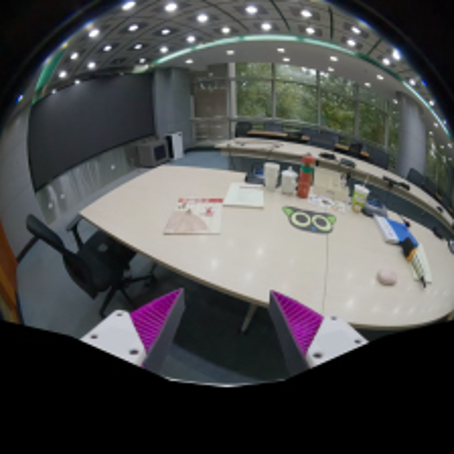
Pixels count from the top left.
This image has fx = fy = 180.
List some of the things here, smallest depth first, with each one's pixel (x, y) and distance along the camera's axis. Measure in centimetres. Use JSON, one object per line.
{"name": "green and white cup", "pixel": [361, 193], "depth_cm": 66.2}
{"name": "illustrated paper booklet", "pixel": [193, 215], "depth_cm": 73.0}
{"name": "red bottle", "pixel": [307, 171], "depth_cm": 77.3}
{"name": "white bottle", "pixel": [288, 177], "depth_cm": 82.4}
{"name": "white cup", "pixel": [272, 169], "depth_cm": 83.8}
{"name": "illustrated paper booklet", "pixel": [315, 199], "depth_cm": 84.8}
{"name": "white notebook", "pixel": [240, 193], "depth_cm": 87.8}
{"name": "black office chair", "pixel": [100, 264], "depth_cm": 87.8}
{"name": "black office chair", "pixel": [355, 148], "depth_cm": 222.0}
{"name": "black office chair", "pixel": [323, 140], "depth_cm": 236.8}
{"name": "black office chair", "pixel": [242, 128], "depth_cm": 406.0}
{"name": "black office chair", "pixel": [270, 126], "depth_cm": 407.9}

